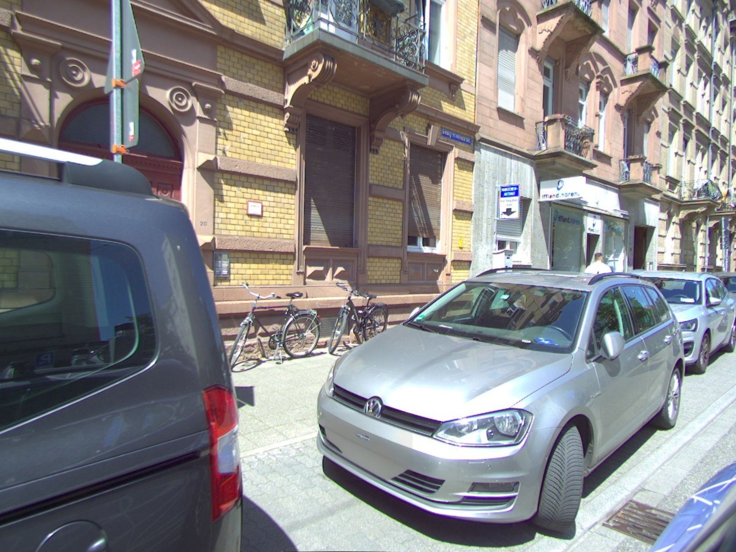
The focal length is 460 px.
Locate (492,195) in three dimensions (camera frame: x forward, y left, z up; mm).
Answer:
(10120, -2728, 1693)

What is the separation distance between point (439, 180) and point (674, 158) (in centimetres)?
1686

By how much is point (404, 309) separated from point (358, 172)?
14.8 feet

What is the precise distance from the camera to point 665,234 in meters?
20.5

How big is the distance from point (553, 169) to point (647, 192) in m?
7.55

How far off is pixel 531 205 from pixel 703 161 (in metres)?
17.6

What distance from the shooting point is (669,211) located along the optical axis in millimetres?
21033

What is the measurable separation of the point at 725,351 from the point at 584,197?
666cm

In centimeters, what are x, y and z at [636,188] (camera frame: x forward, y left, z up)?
(1617, -919, 289)

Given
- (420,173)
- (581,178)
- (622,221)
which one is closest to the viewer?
(420,173)

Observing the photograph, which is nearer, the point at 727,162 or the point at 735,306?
the point at 735,306

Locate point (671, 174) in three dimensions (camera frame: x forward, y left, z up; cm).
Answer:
(2027, -1296, 417)

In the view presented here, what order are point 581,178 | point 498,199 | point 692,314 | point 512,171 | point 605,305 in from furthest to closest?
point 581,178 → point 512,171 → point 498,199 → point 692,314 → point 605,305

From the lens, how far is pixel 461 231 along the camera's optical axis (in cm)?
1010

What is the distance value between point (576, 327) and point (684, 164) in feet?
74.2

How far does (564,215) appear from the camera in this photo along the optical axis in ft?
47.2

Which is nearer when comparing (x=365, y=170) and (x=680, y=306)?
(x=680, y=306)

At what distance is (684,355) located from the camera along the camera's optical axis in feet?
21.3

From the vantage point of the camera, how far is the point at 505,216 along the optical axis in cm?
1181

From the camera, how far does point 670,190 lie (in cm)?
1981

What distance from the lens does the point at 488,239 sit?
11367mm

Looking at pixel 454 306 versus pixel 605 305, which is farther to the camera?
pixel 454 306

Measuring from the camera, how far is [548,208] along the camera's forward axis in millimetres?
12730
